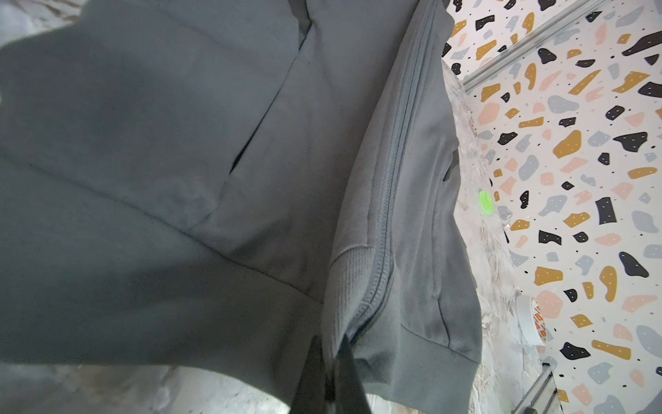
Estimate the camera's range to the spot at (340,345). (in m) Use a full sentence.
Answer:
The camera sees the spot at (340,345) at a depth of 0.082 m.
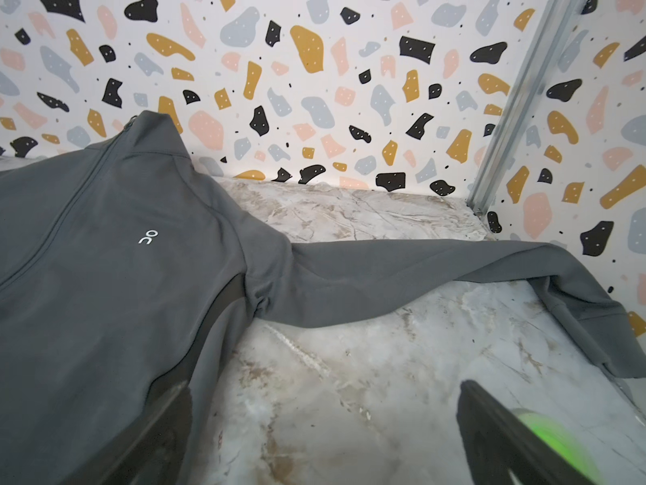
Estimate the camera's range to the spot at (401,337). (in m) Use a full sentence.
Answer:
The camera sees the spot at (401,337) at a depth of 0.244 m.
